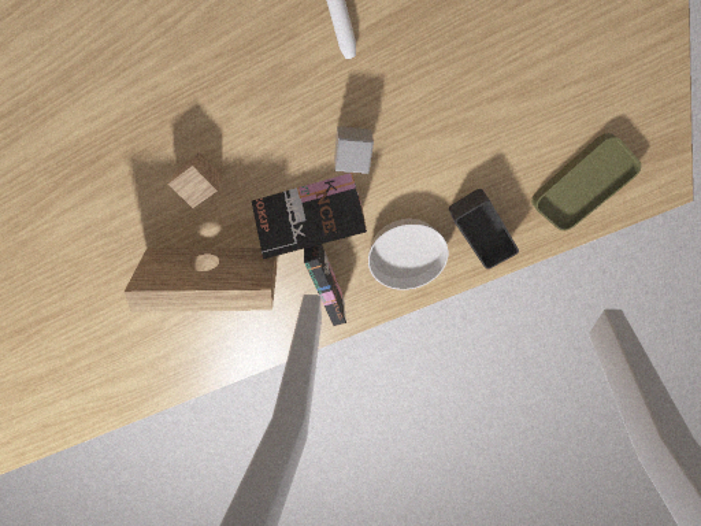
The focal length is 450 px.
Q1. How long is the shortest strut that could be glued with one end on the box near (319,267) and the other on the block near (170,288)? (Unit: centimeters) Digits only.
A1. 3

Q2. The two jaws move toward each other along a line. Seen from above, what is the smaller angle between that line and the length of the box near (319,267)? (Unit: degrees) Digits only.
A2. 72

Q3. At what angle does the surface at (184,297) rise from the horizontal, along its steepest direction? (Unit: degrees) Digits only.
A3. 2

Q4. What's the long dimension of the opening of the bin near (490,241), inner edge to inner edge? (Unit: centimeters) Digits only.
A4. 7

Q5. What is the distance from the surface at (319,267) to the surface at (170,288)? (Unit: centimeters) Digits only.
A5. 12

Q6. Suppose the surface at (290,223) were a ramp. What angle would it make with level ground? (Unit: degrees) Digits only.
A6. 46

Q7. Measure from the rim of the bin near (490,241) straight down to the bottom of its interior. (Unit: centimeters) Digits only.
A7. 2

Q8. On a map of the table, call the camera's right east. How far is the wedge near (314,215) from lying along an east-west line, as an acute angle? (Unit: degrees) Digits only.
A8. 15

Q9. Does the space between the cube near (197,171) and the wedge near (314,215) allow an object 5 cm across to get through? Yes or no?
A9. No

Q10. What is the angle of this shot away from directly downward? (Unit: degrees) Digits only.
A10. 37

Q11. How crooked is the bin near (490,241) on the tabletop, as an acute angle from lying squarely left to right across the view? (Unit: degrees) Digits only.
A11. 55

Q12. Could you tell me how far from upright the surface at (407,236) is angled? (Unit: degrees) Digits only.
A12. 90

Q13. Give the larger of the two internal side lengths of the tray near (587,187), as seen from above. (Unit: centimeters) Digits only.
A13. 8

